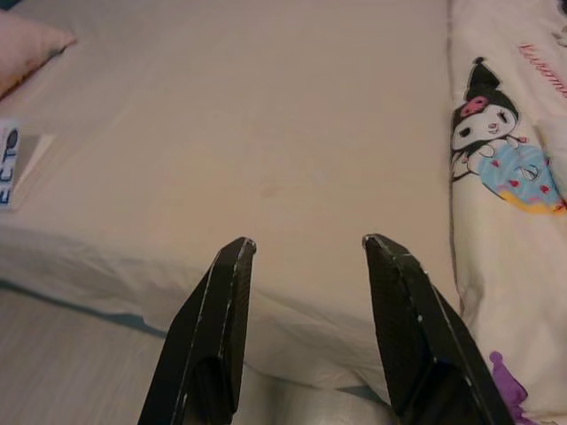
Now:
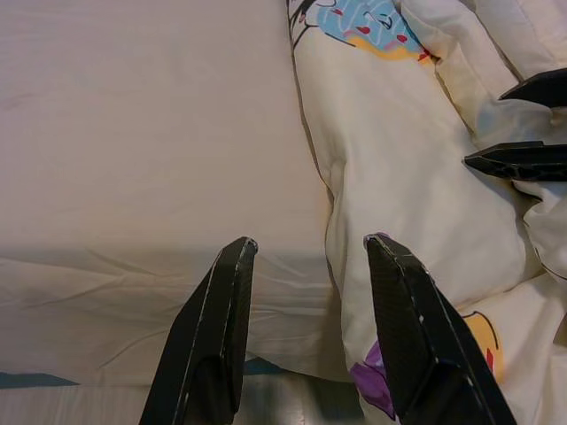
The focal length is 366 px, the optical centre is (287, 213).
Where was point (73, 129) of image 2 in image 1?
[301, 218]
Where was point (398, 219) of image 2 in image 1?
[510, 346]
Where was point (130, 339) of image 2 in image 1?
[301, 353]
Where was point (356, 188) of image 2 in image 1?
[485, 317]
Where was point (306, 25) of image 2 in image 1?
[469, 170]
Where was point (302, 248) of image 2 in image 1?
hidden
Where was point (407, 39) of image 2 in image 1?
[548, 189]
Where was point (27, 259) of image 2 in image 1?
[272, 300]
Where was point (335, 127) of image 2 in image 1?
[478, 266]
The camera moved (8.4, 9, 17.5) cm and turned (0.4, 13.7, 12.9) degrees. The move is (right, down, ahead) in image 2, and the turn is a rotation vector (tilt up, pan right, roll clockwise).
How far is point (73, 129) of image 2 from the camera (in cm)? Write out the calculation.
Same point in image 1: (301, 218)
Lens distortion: small
Without the rotation = (301, 218) rotated by (-0.4, -13.7, -12.9) degrees = (214, 227)
Parallax in x = 214 - 73 = 141 px
Pixels from centre = 214 - 287 = -73 px
Depth = (focal length * move right - pixels from centre * move ahead) / parallax = (366 * 8.4 - (-73) * 17.5) / 141 = (3074.4 - (-1277.5)) / 141 = 4351.9 / 141 = 30.9 cm
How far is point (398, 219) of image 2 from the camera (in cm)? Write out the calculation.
Same point in image 1: (510, 346)
Lens distortion: small
Without the rotation = (510, 346) rotated by (-0.4, -13.7, -12.9) degrees = (425, 296)
Parallax in y = 296 - 219 = 77 px
Pixels from centre = 296 - 213 = 83 px
Depth = (focal length * move down - pixels from centre * move ahead) / parallax = (366 * 9 - 83 * 17.5) / 77 = (3294 - 1452.5) / 77 = 1841.5 / 77 = 23.9 cm
